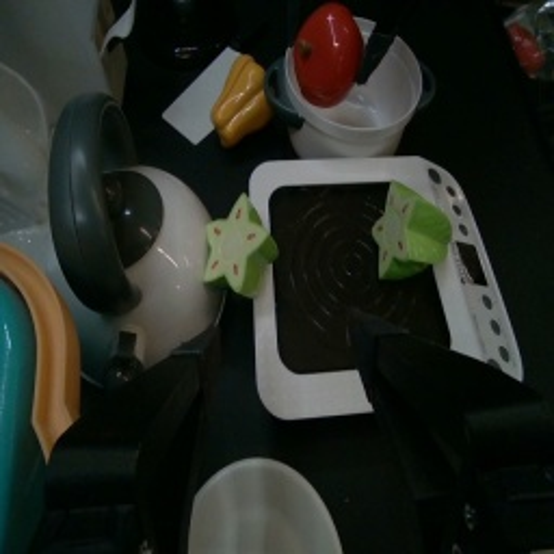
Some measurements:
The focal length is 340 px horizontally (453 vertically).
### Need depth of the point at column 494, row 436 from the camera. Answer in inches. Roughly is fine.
3 inches

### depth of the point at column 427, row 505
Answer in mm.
100 millimeters

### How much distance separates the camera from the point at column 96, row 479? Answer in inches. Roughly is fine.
3 inches

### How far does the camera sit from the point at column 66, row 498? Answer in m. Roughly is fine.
0.07 meters

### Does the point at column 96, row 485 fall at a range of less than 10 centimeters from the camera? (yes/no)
Yes

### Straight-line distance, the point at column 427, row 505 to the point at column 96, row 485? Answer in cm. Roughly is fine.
9 centimeters

